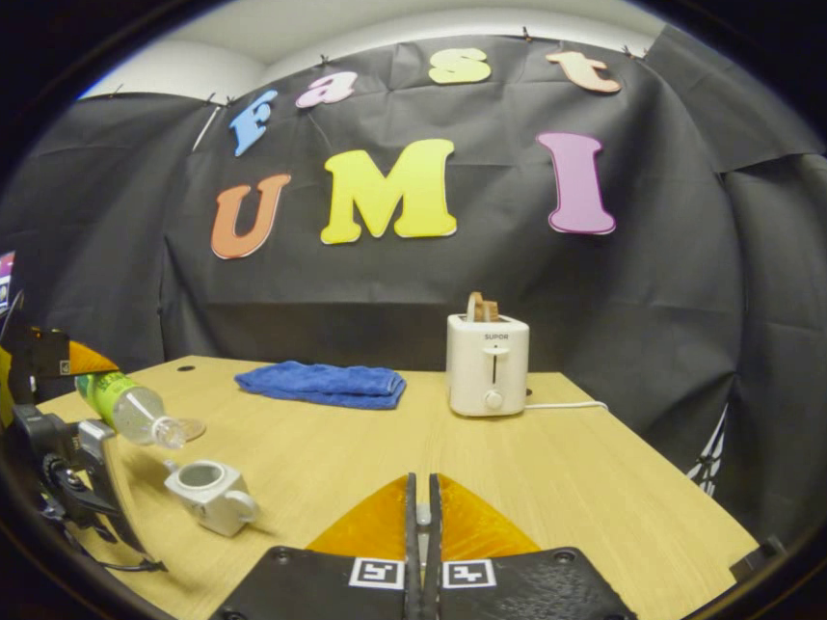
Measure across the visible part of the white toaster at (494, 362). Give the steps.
Real size: about 13.0 cm
Edge pixels: (447, 361), (527, 364)
Apparent size = sqrt((527 - 447)^2 + (364 - 361)^2) = 80 px
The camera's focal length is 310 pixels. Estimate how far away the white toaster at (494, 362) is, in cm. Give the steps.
Distance = focal length * real size / apparent size = 310 * 13.0 / 80 = 50.4 cm
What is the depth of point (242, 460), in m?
0.31
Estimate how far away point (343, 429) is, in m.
0.44
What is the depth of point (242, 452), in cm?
32.7
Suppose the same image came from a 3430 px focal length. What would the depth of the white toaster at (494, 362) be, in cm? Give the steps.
Distance = focal length * real size / apparent size = 3430 * 13.0 / 80 = 557.4 cm
